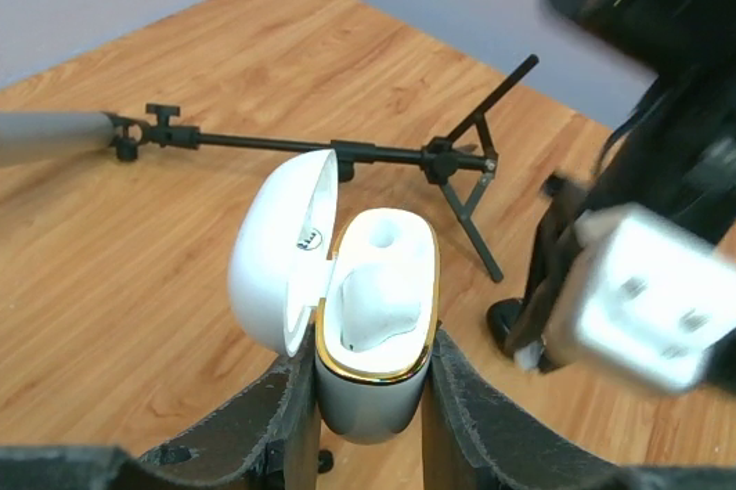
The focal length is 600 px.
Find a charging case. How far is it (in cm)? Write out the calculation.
Location: (367, 287)
Edge pixels: (243, 224), (428, 362)
Size in the image = √((428 - 243)² + (362 - 224)²) = 231 px
Real size ≈ 4.2 cm
Distance = focal length × real size / size in the image = 600 × 4.2 / 231 = 10.9 cm
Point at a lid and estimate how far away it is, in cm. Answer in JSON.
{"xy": [281, 269], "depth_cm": 10.2}
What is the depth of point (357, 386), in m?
0.10
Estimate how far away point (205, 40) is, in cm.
66.6
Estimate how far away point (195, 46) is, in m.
0.66
